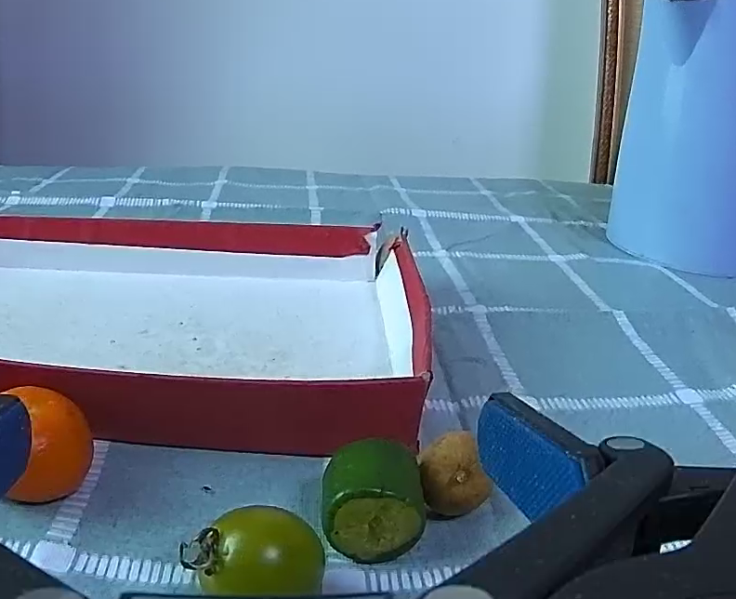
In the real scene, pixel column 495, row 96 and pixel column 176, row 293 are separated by 88.6 cm, point to point.
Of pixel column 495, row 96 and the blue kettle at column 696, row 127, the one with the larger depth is pixel column 495, row 96.
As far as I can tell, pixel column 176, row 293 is 39.2 cm from the camera.
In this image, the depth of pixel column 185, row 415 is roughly 24.7 cm.
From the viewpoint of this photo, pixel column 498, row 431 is 13.0 cm away.
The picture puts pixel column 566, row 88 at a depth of 111.2 cm.
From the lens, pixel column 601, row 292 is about 45.4 cm away.
